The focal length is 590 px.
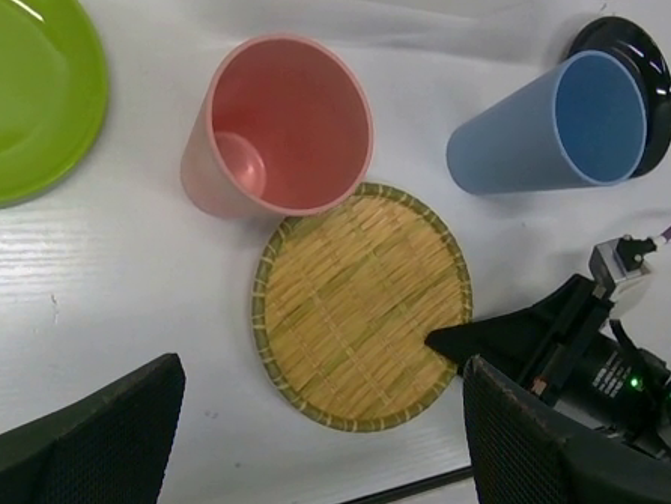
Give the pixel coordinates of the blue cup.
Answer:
(569, 127)

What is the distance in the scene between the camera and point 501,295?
1.652 ft

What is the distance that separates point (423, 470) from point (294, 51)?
32.6cm

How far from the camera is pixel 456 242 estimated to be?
1.520 ft

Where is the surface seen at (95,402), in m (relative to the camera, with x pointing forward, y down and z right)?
(0.107, 0.028, -0.044)

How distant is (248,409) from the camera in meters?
0.40

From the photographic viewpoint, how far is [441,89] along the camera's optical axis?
0.49m

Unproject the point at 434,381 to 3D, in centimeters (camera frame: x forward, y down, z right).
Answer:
(45.0, 10.0, 7.6)

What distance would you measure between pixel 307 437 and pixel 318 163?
7.76 inches

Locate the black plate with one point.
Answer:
[635,59]

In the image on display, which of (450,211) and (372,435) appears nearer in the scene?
(372,435)

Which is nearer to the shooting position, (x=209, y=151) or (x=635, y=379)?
(x=209, y=151)

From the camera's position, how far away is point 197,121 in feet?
0.96

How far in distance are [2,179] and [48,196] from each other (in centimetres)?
2.6

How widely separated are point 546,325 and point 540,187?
9.8 cm

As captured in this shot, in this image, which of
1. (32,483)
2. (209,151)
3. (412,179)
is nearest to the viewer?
(32,483)

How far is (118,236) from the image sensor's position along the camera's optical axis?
1.223ft

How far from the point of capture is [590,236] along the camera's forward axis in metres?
0.55

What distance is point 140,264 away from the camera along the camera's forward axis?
0.38 metres
